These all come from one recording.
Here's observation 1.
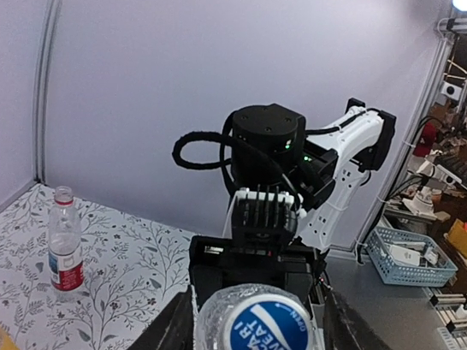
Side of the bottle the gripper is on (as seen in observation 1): right
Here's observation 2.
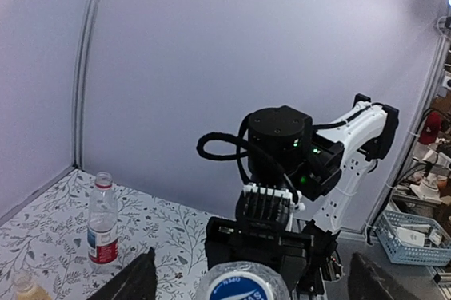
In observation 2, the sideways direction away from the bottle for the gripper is right.
